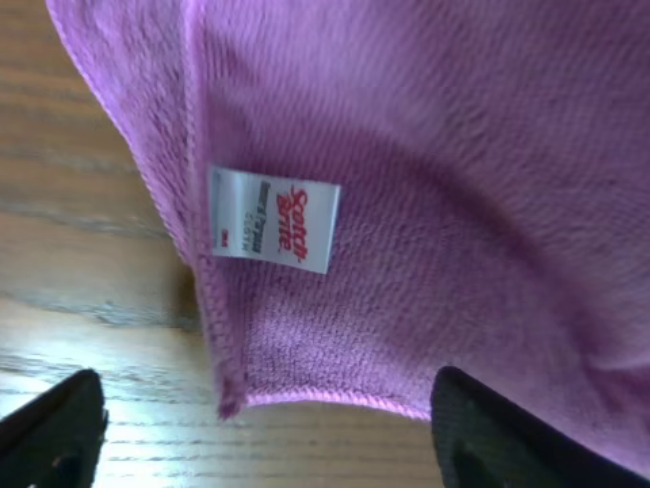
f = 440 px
In this image, the cloth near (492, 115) sits on the gripper's right.
In the gripper's forward direction, the gap from the tips to the tag measures 3 centimetres.
The axial distance from the jaws to the cloth is 5 centimetres.
Before approaching the tag, the arm must first move 0 centimetres to the right and 3 centimetres up.
